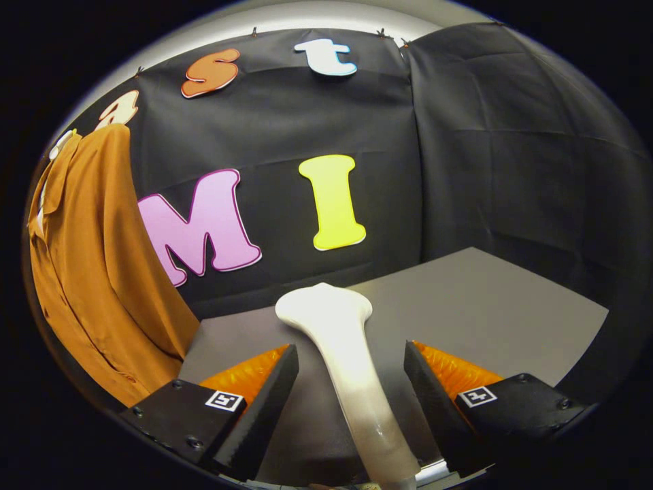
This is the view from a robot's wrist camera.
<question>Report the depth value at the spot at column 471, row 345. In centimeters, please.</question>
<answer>17.2</answer>
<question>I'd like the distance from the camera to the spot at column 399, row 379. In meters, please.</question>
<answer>0.162</answer>
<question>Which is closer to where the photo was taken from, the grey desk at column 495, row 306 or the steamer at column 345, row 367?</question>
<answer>steamer</answer>
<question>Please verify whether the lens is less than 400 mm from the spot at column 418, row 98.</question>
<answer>No</answer>
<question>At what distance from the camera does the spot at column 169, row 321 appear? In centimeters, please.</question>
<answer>23.0</answer>
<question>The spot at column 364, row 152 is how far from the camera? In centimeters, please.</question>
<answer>66.8</answer>
